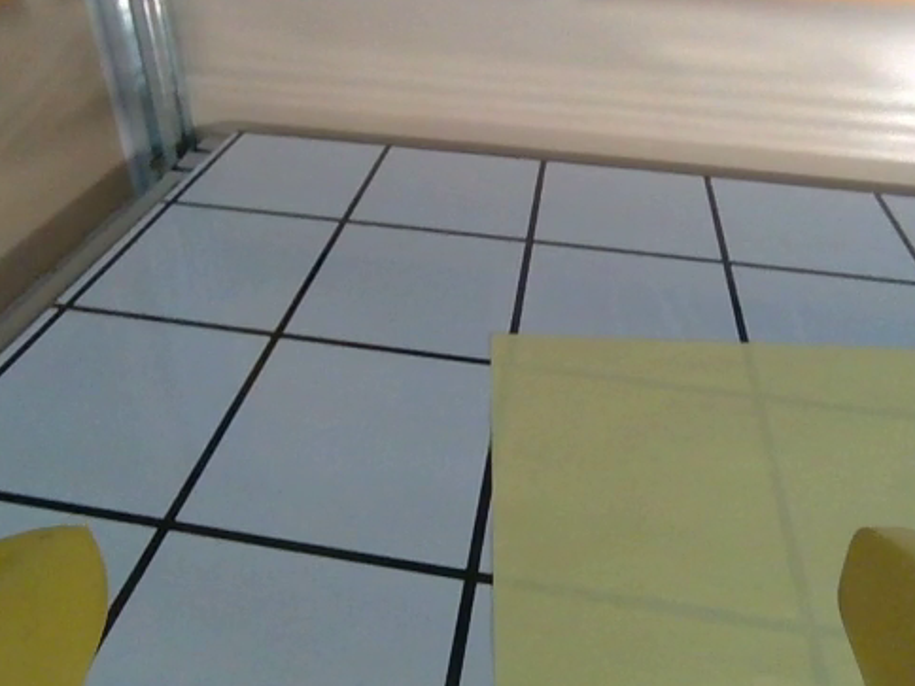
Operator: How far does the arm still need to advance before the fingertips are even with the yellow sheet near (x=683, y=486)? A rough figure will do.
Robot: The yellow sheet near (x=683, y=486): 13 centimeters.
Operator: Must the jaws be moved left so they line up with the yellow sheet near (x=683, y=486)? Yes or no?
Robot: no
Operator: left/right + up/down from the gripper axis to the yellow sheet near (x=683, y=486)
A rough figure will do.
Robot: You'd move 8 centimeters to the right and 10 centimeters down.
